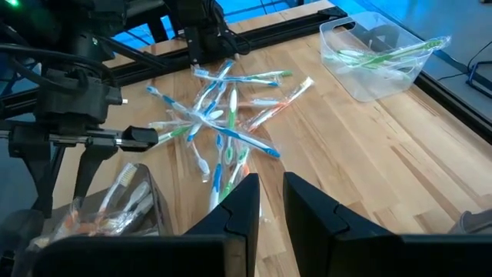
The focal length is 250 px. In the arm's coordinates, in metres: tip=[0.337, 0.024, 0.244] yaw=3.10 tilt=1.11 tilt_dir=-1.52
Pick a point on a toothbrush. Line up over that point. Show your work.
Toothbrush: pixel (219, 143)
Spot straight below the gripper: below the picture
Gap right in the picture ≈ -0.110 m
Gap up in the picture ≈ 0.237 m
Picture right, in the arm's axes = (cos(yaw), sin(yaw)) = (cos(3.10), sin(3.10)) = (-0.999, 0.042)
Picture up, in the arm's axes = (-sin(yaw), cos(yaw)) = (-0.042, -0.999)
Move = gap right * picture right + gap up * picture up = -0.110 * (-0.999, 0.042) + 0.237 * (-0.042, -0.999) = (0.100, -0.241) m
Target = tip + move = (0.337, 0.024) + (0.100, -0.241) = (0.437, -0.217) m
Distance to move = sqrt(0.100^2 + (-0.241)^2) = 0.261 m
Lined up before moving (within 0.02 m)? 0.261 >= 0.02, so no
